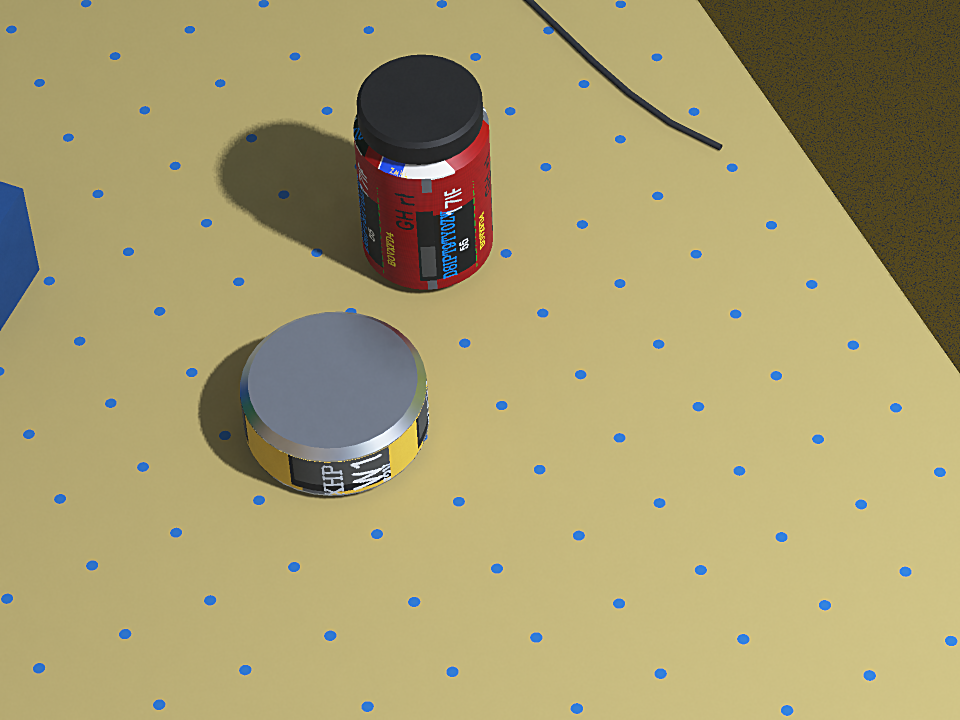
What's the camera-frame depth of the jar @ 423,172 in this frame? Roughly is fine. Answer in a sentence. The jar @ 423,172 appears at a camera distance of 5 ft.
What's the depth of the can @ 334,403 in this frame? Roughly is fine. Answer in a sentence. The can @ 334,403 appears at a camera distance of 5 ft.
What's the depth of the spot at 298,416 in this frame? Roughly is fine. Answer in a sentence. The spot at 298,416 appears at a camera distance of 5 ft.
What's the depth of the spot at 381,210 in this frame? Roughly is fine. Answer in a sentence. The spot at 381,210 appears at a camera distance of 5 ft.
